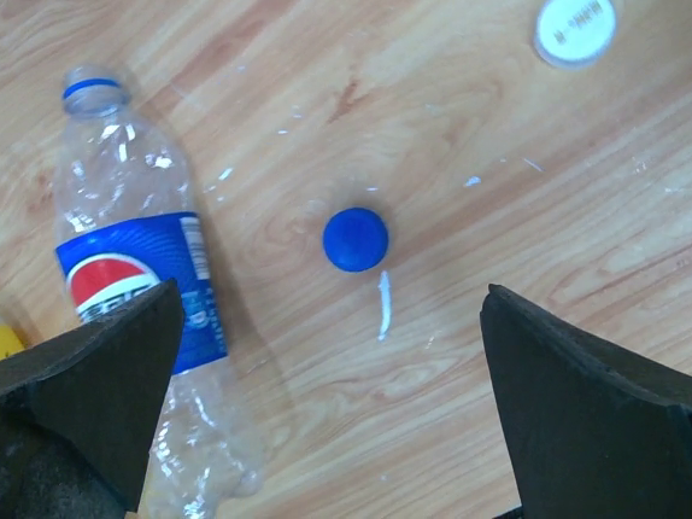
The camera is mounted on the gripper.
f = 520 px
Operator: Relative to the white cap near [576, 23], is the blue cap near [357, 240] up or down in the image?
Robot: down
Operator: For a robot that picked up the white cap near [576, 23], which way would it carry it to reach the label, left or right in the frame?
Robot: left
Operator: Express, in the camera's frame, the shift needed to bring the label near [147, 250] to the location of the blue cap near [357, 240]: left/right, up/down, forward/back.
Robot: 9.8 centimetres to the right, 0.5 centimetres up and 0.5 centimetres back
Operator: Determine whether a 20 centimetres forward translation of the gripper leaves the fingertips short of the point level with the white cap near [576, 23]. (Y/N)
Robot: N
